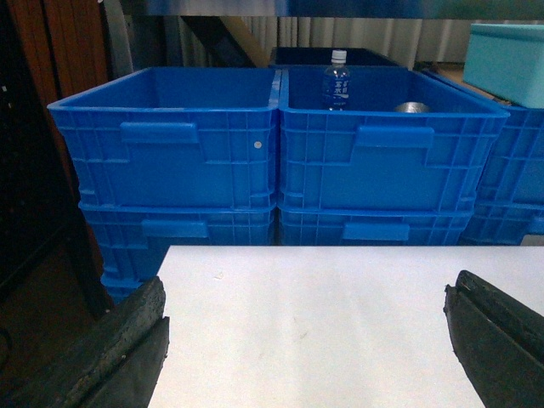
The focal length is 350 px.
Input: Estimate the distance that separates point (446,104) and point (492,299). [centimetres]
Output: 63.9 cm
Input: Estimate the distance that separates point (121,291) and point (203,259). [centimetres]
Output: 21.5 cm
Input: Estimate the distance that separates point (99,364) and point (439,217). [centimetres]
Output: 54.9 cm
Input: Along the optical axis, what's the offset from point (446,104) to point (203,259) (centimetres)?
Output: -11.4 cm
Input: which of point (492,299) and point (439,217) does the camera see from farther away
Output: point (439,217)
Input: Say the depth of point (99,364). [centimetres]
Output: 7.3 cm
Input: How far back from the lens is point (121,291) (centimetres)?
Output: 62.2 cm
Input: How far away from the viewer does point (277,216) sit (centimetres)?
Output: 58.4 cm
